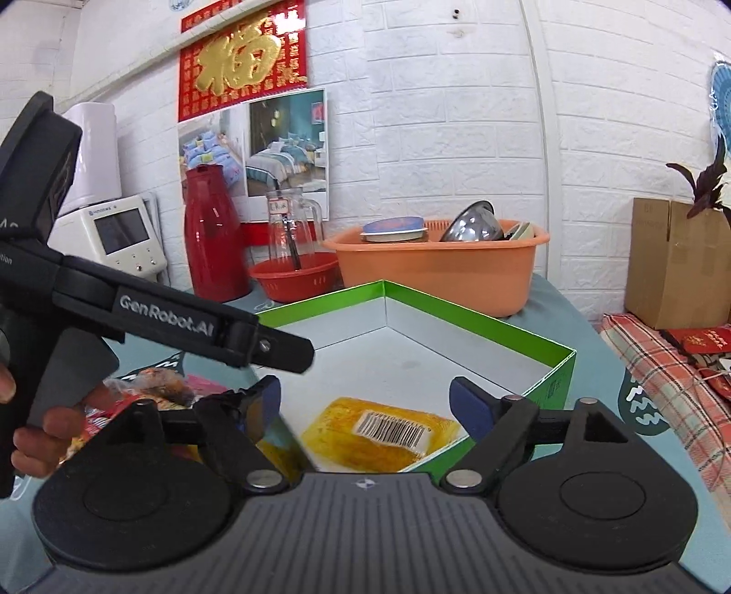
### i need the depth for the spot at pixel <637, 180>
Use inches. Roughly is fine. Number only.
21

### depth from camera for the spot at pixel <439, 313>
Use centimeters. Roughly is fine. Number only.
36

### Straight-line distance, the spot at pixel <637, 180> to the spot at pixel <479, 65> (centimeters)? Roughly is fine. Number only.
41

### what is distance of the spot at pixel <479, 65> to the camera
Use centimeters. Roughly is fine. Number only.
53

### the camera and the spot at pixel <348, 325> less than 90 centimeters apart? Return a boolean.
True

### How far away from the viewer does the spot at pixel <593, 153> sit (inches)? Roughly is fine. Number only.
21

